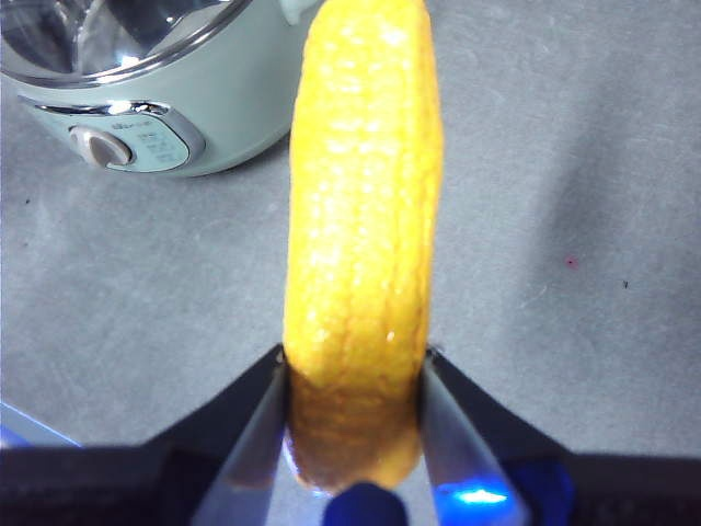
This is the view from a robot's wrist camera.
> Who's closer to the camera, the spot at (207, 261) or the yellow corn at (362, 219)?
The nearer one is the yellow corn at (362, 219).
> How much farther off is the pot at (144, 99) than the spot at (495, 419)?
The pot at (144, 99) is farther by 0.207 m.
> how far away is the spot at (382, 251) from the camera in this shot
0.107 m, roughly.
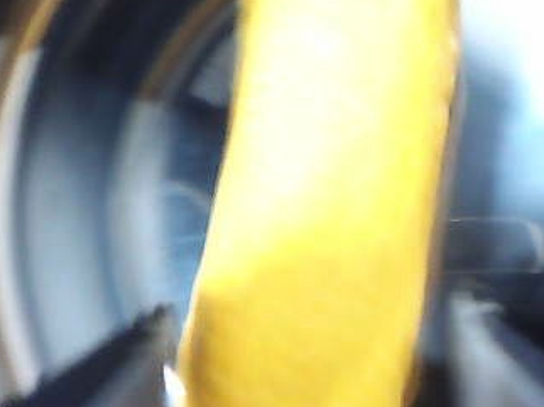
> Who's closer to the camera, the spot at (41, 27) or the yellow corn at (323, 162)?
The nearer one is the yellow corn at (323, 162).
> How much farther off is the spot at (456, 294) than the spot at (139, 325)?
The spot at (456, 294) is farther by 0.056 m.
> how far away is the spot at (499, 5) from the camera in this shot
0.173 m, roughly.
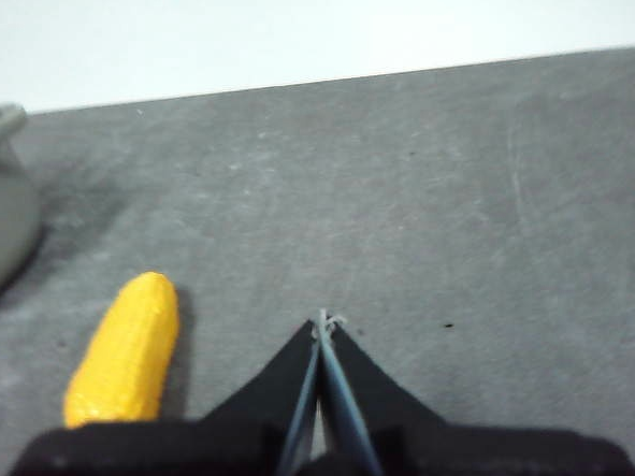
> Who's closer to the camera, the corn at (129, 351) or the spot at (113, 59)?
The nearer one is the corn at (129, 351).
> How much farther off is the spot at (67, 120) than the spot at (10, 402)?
The spot at (67, 120) is farther by 0.432 m.
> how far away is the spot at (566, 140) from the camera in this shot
0.464 m, roughly.
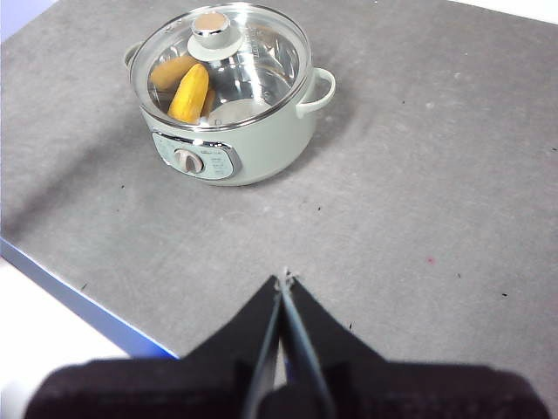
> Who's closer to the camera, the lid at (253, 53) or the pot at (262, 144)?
The nearer one is the pot.
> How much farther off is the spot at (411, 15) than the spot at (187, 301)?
The spot at (411, 15) is farther by 0.240 m.
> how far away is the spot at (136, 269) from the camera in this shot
0.521 m, roughly.
